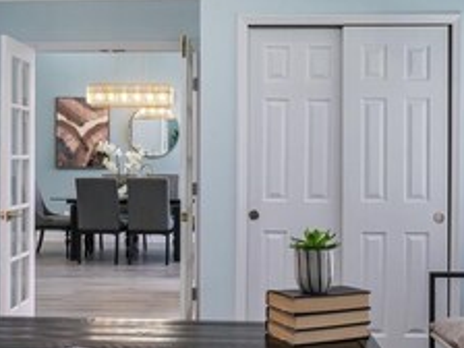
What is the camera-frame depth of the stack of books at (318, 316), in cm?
182.2
